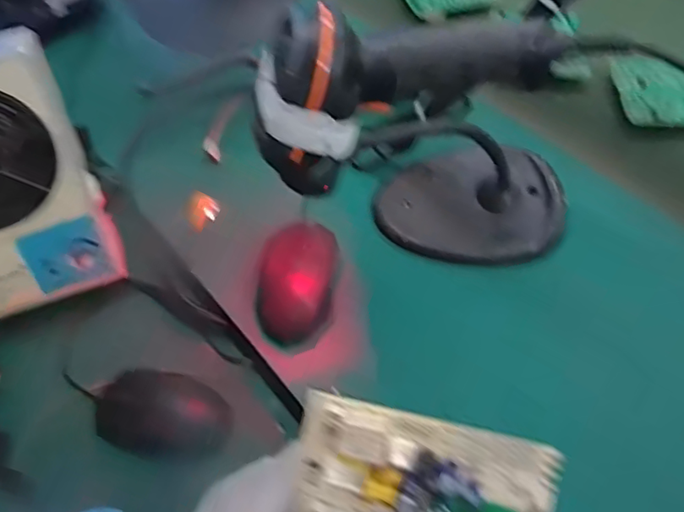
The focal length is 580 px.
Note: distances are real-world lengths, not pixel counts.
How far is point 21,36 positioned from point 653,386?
2.166 feet

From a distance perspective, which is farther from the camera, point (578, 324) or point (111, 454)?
point (578, 324)

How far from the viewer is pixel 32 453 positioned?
1.541 ft

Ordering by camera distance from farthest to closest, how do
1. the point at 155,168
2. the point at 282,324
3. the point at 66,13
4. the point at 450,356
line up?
the point at 450,356 > the point at 66,13 > the point at 155,168 > the point at 282,324

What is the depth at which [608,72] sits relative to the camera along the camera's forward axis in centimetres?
61.0

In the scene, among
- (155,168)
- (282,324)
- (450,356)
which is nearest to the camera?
(282,324)

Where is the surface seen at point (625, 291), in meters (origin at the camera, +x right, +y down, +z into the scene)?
(0.300, 0.035, 0.653)

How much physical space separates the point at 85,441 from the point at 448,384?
1.540 ft

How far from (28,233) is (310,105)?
0.952 feet

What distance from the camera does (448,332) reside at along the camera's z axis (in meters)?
0.797

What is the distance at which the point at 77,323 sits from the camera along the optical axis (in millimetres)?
523

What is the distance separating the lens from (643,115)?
23.30 inches

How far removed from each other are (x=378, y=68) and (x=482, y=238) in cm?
23.7

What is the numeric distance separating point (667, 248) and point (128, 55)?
648 millimetres

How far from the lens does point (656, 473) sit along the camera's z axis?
57.5cm

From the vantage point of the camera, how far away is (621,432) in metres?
0.621

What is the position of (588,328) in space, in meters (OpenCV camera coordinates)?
(0.271, 0.078, 0.680)

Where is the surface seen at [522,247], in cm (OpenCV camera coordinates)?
(15.2, -0.9, 50.9)

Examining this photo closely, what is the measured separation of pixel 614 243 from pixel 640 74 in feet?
0.598

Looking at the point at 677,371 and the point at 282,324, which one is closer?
the point at 282,324

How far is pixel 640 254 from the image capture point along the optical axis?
2.121 ft

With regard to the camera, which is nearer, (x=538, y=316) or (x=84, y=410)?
(x=84, y=410)

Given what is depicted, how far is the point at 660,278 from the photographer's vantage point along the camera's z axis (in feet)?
2.050
